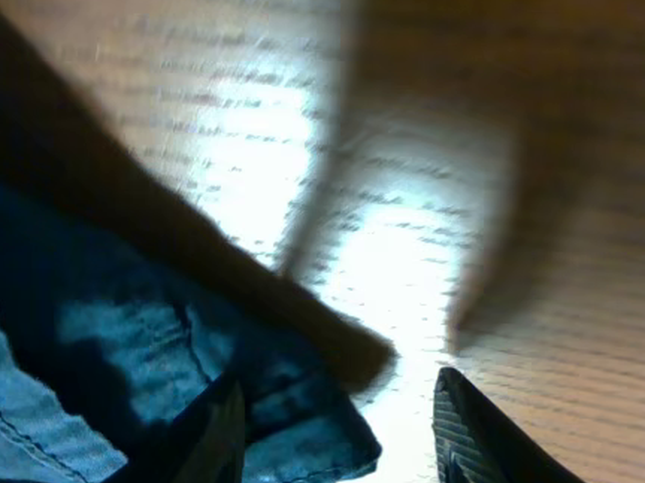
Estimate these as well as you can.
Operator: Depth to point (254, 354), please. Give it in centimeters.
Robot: Around 9.3 centimeters.
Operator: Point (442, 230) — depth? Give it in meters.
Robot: Roughly 0.088 meters.
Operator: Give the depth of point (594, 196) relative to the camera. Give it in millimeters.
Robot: Maybe 78 millimeters.
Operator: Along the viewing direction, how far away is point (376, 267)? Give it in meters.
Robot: Estimated at 0.096 meters.
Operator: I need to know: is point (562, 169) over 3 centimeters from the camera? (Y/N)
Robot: Y
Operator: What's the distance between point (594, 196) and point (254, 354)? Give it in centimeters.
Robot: About 6.6 centimeters apart.
